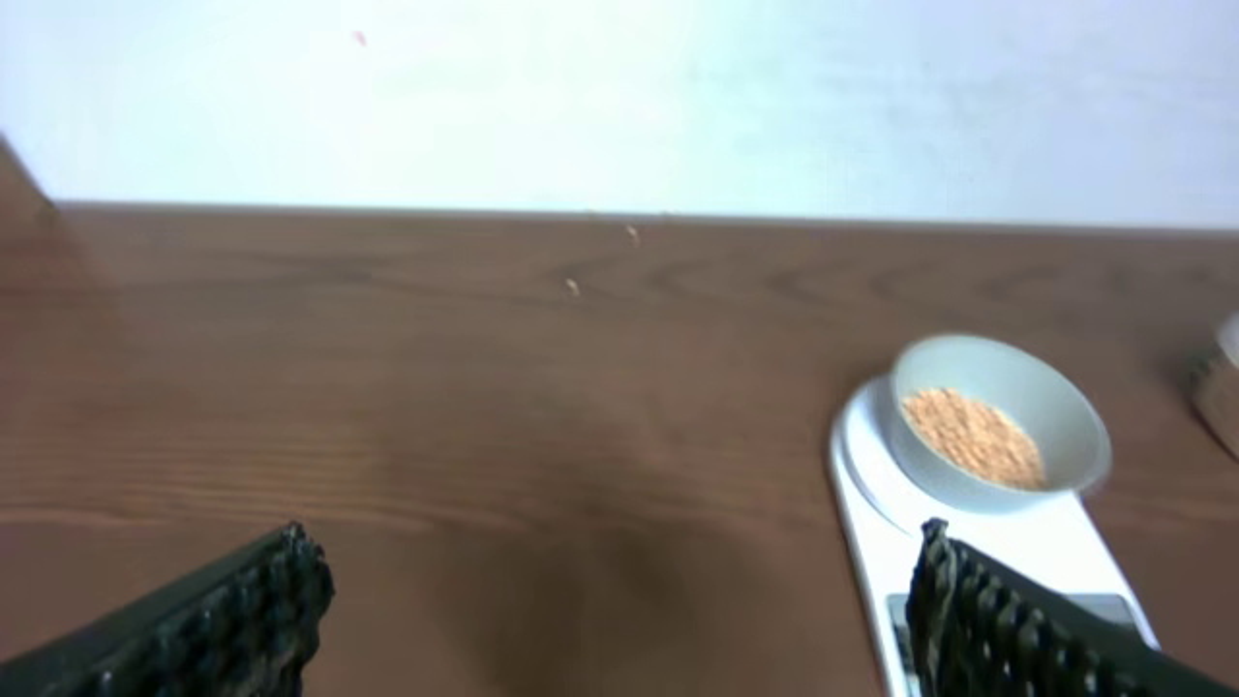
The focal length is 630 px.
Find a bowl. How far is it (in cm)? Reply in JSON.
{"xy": [978, 366], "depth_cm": 41.2}
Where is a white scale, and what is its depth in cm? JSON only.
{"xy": [1042, 541], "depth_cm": 37.3}
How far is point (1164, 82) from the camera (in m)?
0.551
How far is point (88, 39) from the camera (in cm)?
51.5
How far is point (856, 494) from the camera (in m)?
0.394
